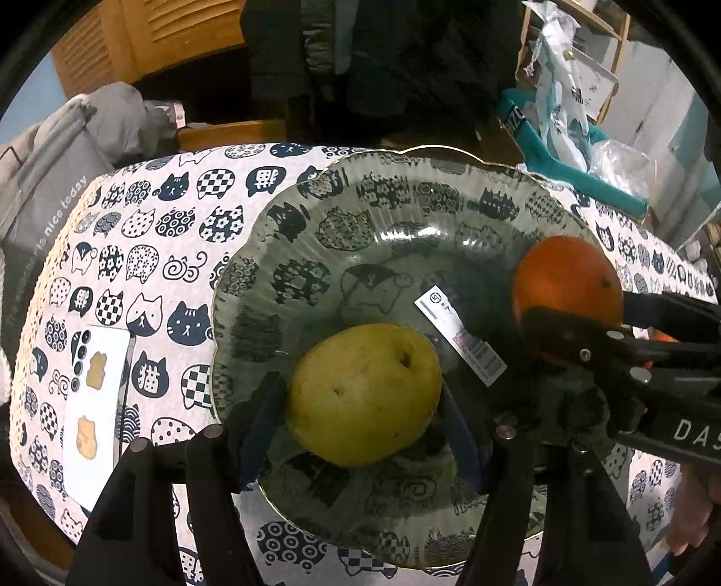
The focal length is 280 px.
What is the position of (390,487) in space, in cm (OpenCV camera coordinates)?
(1.9, 10.7, 13.6)

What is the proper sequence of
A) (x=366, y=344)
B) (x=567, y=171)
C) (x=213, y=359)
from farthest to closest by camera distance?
(x=567, y=171), (x=213, y=359), (x=366, y=344)

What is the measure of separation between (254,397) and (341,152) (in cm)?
21.5

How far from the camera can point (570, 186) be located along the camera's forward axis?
31.8 centimetres

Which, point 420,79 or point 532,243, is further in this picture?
point 420,79

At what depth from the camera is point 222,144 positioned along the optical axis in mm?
566

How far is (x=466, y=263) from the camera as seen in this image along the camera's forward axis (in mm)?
193

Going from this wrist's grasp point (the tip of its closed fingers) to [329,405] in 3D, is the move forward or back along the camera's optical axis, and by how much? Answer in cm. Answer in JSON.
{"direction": "back", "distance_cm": 3.9}

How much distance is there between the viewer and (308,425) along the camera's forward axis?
3.72 inches

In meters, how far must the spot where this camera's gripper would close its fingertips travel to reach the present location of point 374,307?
0.06

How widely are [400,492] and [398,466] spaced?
0.02m

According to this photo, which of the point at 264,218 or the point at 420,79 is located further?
the point at 420,79

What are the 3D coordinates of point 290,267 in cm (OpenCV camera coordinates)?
(-4.9, -2.6, 19.4)

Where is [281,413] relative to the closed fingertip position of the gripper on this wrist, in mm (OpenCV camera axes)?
(-30, 8, -29)

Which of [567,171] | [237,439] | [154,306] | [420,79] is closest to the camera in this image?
[237,439]

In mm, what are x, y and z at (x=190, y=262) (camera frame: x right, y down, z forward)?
(-136, -34, 193)

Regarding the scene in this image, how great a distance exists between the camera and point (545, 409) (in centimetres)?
14.2

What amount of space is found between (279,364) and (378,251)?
0.11 m

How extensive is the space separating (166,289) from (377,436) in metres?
0.20

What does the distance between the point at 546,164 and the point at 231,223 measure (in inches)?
16.95

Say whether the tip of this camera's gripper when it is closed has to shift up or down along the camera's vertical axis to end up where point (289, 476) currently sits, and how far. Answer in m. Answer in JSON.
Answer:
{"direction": "down", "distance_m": 0.067}

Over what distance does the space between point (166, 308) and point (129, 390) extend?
0.07m

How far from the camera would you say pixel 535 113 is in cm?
34.2

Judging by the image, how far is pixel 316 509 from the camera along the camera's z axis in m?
0.12

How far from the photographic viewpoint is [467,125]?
484mm

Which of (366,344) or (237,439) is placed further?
(366,344)

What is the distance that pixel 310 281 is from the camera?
0.629ft
